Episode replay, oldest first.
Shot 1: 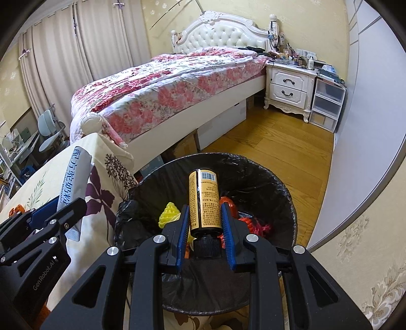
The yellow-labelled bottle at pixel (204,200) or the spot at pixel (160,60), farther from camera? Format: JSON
{"value": "spot at pixel (160,60)"}
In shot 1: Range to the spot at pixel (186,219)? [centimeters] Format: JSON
{"value_cm": 10}
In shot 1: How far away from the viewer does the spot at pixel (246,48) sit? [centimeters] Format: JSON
{"value_cm": 133}
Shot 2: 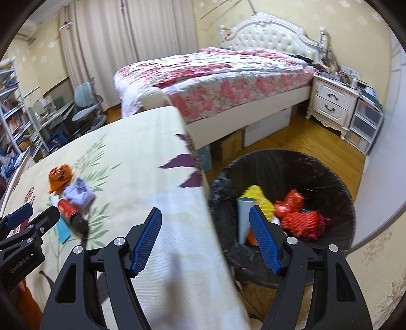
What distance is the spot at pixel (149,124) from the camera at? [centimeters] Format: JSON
{"value_cm": 30}
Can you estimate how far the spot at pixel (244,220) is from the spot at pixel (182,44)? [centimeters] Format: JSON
{"value_cm": 327}
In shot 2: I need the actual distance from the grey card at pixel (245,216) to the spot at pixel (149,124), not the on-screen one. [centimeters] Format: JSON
{"value_cm": 25}
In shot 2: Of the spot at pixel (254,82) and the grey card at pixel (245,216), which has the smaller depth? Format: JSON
{"value": "grey card at pixel (245,216)"}
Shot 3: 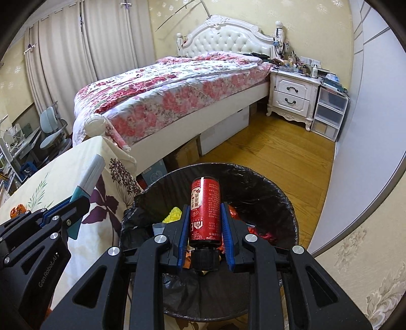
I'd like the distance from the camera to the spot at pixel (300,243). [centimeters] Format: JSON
{"value_cm": 63}
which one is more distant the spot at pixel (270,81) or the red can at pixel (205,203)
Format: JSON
{"value": "spot at pixel (270,81)"}
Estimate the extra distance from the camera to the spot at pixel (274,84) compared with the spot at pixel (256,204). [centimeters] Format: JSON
{"value_cm": 104}
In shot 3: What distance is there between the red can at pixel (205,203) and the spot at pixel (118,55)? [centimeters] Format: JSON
{"value_cm": 314}
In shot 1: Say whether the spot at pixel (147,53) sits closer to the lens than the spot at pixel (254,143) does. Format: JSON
{"value": false}
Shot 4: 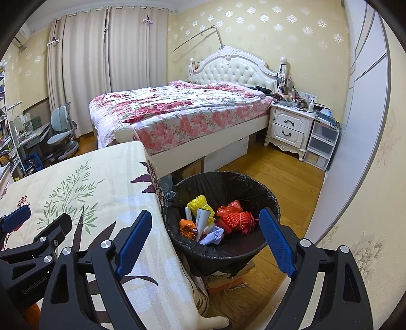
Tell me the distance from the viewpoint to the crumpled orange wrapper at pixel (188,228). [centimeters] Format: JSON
{"value_cm": 33}
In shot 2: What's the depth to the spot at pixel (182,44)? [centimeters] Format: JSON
{"value_cm": 226}
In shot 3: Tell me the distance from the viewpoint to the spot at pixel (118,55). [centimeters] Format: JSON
{"value_cm": 189}
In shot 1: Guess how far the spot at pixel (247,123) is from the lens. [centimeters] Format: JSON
{"value_cm": 140}
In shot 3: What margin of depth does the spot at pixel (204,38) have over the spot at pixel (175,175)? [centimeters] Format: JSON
{"value_cm": 145}
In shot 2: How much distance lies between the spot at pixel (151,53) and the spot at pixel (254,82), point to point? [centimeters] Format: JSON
{"value_cm": 239}
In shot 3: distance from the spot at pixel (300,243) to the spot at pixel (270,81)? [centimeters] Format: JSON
{"value_cm": 148}
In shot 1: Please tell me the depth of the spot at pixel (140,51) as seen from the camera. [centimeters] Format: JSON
{"value_cm": 216}
